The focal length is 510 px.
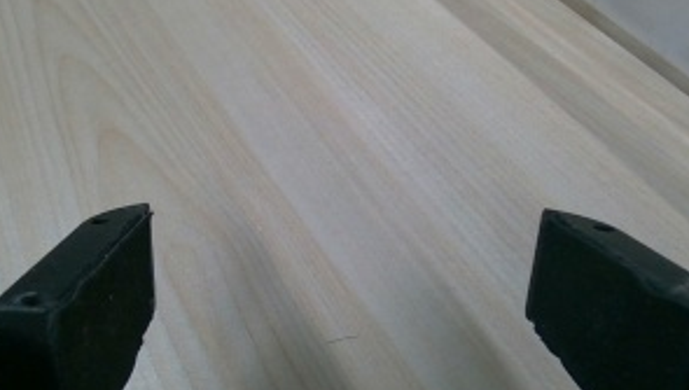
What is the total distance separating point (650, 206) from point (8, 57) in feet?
0.724

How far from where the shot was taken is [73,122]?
166mm

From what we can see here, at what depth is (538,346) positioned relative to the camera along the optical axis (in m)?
0.123

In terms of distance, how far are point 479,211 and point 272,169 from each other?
0.197 feet

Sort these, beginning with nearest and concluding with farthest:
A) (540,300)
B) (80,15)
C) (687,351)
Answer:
(687,351)
(540,300)
(80,15)

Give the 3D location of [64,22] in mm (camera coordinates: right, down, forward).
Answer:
(-111, -69, 191)

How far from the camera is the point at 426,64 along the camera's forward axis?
0.546ft

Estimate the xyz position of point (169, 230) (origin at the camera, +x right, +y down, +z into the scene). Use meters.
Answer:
(-0.051, 0.010, 0.144)

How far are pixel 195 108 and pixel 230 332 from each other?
7.6cm

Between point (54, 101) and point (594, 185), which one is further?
point (54, 101)

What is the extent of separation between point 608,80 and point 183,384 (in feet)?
0.483

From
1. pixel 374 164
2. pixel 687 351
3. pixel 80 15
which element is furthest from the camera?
pixel 80 15

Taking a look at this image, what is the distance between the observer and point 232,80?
0.169 metres

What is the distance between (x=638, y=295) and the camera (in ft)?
0.245

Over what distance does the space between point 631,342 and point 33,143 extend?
17.4 cm

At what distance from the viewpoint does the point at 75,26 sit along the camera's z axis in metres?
0.189

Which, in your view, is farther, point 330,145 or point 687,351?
point 330,145

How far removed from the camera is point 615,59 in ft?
0.530

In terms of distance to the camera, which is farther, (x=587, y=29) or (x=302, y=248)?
(x=587, y=29)

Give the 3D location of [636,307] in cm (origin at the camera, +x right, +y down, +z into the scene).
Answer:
(4.0, 1.6, 7.5)

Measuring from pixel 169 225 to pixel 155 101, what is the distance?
0.159 feet

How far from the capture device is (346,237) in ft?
0.457

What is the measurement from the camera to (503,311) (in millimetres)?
128
